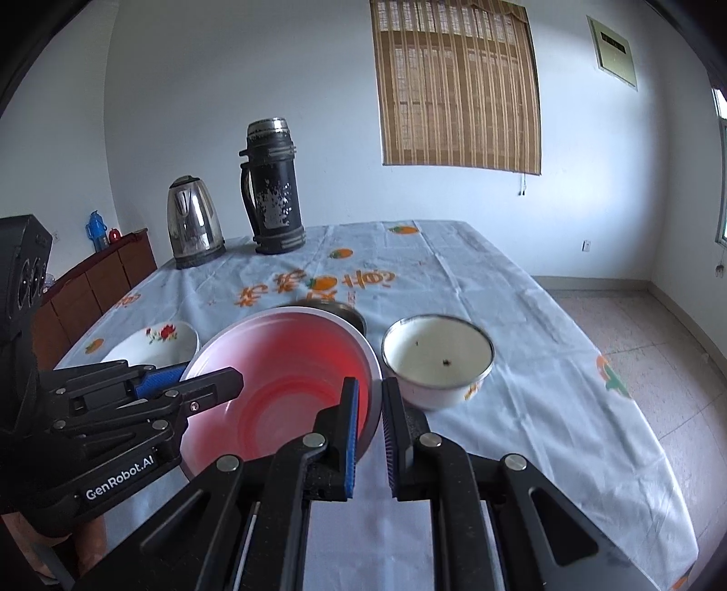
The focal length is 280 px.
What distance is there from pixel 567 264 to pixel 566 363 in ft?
7.386

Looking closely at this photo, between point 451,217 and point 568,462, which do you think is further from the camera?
point 451,217

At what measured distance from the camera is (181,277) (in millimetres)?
585

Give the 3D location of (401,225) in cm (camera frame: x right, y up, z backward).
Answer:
(10.3, 25.4, -78.1)

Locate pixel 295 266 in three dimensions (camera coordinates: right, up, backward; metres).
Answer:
(-0.147, 0.096, -0.559)

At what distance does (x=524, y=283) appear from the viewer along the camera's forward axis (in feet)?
1.454

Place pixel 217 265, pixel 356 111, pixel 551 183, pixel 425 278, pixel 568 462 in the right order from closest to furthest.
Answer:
pixel 568 462, pixel 425 278, pixel 217 265, pixel 356 111, pixel 551 183

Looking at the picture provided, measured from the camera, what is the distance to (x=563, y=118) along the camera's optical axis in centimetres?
130.6

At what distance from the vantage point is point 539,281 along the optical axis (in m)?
2.003

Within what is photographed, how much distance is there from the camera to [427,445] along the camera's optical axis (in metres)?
0.076

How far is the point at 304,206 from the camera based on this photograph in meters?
1.823

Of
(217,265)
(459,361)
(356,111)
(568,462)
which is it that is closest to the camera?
(568,462)

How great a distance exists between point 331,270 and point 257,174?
29.6 cm

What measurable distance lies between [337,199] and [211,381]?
1.859 m

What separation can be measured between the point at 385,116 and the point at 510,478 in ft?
6.482

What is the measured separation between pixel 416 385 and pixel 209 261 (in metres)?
0.670

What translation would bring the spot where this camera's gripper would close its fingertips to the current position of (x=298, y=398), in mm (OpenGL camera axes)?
(-44, -17, -39)

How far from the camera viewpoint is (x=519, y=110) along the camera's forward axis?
1.356 metres

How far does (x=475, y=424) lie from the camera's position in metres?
0.226

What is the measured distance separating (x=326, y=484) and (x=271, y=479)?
0.59 inches

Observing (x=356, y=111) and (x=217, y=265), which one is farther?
(x=356, y=111)

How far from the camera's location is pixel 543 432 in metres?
0.203

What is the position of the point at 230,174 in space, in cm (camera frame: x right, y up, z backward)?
(-99.4, 101.2, -169.0)

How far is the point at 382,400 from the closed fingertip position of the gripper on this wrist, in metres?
0.021

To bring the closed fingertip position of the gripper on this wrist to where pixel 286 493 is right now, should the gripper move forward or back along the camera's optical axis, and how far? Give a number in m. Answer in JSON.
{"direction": "back", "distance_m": 0.074}

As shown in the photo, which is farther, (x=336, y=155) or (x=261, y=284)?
(x=336, y=155)

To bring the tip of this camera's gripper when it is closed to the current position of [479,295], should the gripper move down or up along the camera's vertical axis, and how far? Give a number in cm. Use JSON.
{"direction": "up", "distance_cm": 6.5}
